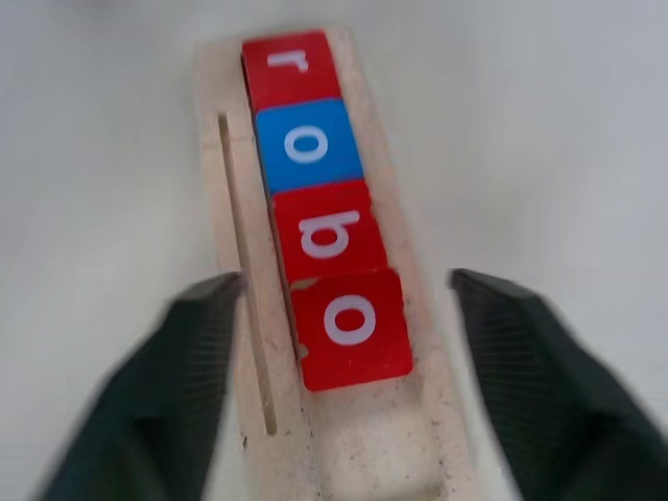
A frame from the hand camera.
Estimate how far from the lens the surface at (264,367) is.
The depth is 10.8 centimetres.

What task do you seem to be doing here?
Placing letter blocks in a tray, perhaps to spell a word.

Tell me how far into the scene the surface at (253,86) sits, measured from the camera.
Close to 13.2 centimetres.

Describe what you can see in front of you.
A pale wooden tray with a long groove along one side lies on a plain, light grey surface. Four square blocks with white letters sit in a row in it, three red and one blue. Two dark, blurry gripper fingers reach in from the bottom of the view, one on each side of the tray.

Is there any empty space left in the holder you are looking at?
Yes, at the near end.

As seen in the photo, which lies farther from the camera: the long narrow pale-wood tray at (344,459) or the surface at (398,111)?
The surface at (398,111).

The long narrow pale-wood tray at (344,459) from the surface at (498,442), distance?
4.0 centimetres

